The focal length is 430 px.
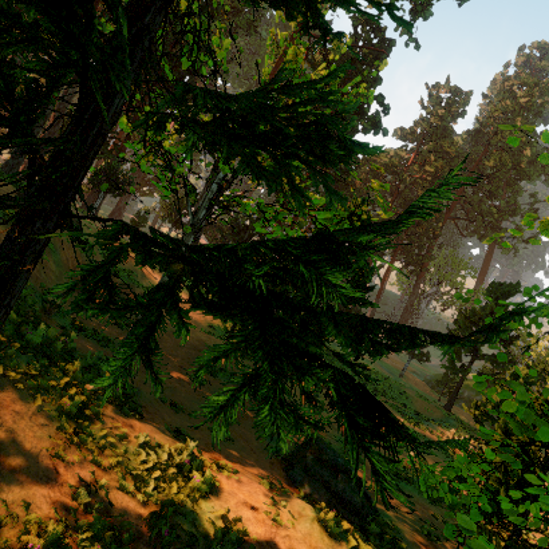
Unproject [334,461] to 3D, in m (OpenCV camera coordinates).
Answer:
(1.60, 5.04, 12.43)

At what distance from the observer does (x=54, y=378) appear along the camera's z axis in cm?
910

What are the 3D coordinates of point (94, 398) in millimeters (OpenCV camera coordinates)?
(-4141, 2775, 9917)

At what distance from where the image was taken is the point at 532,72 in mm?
69395

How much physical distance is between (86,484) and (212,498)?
8.26ft

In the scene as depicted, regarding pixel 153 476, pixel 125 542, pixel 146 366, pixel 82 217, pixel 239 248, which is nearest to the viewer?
pixel 146 366

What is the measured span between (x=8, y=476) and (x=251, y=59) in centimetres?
7264

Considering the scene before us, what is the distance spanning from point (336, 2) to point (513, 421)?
600cm

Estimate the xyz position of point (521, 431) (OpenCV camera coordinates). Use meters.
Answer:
(2.56, 1.60, 4.80)

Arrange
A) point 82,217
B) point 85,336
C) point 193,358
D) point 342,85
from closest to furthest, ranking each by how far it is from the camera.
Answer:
1. point 82,217
2. point 85,336
3. point 193,358
4. point 342,85

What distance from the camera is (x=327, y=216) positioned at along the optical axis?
11.3m

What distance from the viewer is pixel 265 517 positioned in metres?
8.95

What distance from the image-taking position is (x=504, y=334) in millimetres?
2495

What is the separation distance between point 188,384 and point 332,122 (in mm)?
12058

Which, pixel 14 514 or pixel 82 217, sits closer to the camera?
pixel 82 217

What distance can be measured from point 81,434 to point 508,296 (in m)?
34.0

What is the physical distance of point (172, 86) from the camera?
36453 mm

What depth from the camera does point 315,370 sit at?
8.52 ft

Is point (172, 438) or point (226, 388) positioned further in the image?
point (172, 438)

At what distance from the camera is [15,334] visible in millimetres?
9138

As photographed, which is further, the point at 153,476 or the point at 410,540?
the point at 410,540

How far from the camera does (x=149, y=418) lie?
36.4ft

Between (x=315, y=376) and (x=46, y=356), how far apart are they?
9.04 meters
